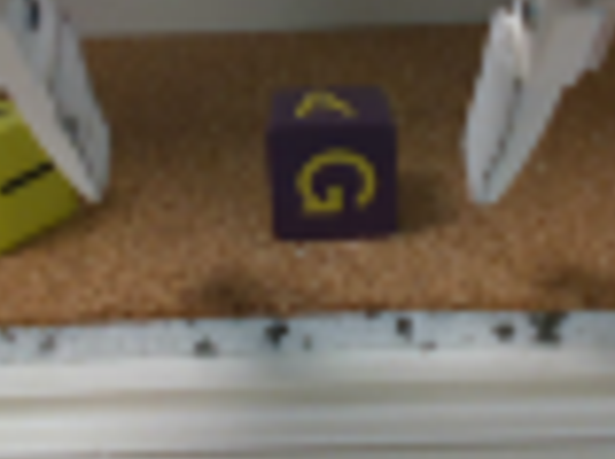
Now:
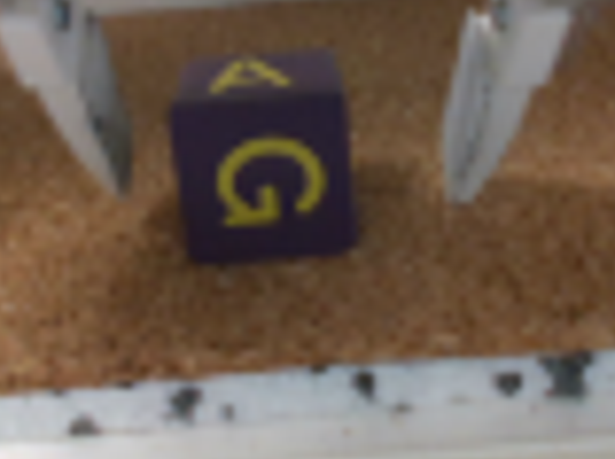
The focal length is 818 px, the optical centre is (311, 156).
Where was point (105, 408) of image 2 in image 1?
[221, 334]
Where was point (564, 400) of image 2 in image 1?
[544, 345]
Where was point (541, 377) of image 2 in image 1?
[528, 327]
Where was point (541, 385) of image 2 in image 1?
[527, 333]
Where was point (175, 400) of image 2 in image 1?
[269, 332]
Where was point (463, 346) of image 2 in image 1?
[474, 302]
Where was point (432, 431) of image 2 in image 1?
[449, 361]
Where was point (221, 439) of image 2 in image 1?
[302, 360]
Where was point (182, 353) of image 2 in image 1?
[276, 299]
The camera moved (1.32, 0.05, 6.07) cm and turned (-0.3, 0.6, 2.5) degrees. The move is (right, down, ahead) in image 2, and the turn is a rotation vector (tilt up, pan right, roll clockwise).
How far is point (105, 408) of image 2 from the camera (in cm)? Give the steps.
In image 1: (221, 334)
Lens distortion: small
With the camera's turn undone = (221, 334) rotated by (0.3, -0.6, -2.5) degrees = (220, 334)
Disparity in x = 220 - 105 = 115 px
Pixels from centre = 220 - 311 = -91 px
Depth = (focal length * move right - pixels from centre * move ahead) / disparity = (818 * 1.32 - (-91) * 6.07) / 115 = (1079.76 - (-552.37)) / 115 = 1632.13 / 115 = 14.2 cm
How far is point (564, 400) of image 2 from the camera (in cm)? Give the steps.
In image 1: (544, 345)
Lens distortion: small
With the camera's turn undone = (544, 345) rotated by (0.3, -0.6, -2.5) degrees = (542, 330)
Disparity in y = 330 - 400 = -70 px
Pixels from centre = 330 - 156 = 174 px
Depth = (focal length * move down - pixels from centre * move ahead) / disparity = (818 * 0.05 - 174 * 6.07) / (-70) = (40.9 - 1056.18) / (-70) = -1015.28 / (-70) = 14.5 cm
